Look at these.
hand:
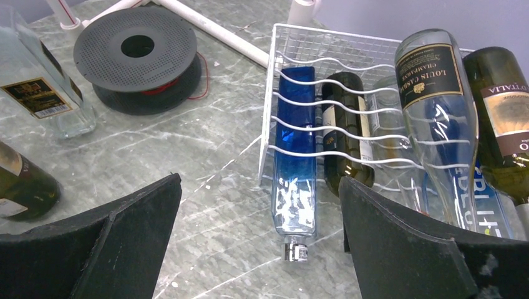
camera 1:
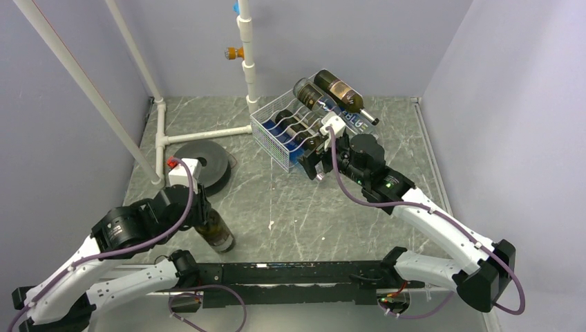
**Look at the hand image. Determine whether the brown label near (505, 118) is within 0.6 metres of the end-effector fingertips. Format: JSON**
{"value": true}

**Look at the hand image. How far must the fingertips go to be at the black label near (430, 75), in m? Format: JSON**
{"value_m": 0.309}

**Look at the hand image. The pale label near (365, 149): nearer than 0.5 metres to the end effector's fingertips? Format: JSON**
{"value": true}

